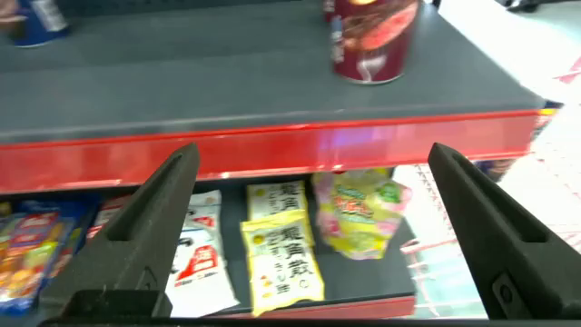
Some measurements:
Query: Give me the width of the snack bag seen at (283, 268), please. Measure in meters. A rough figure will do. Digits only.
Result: 0.12
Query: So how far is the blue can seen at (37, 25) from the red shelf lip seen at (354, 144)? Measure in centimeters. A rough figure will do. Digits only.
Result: 39
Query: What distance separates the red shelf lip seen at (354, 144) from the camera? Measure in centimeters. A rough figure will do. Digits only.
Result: 23
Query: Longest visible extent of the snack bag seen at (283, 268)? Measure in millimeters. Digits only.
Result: 178
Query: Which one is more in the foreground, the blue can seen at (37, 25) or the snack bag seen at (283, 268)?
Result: blue can
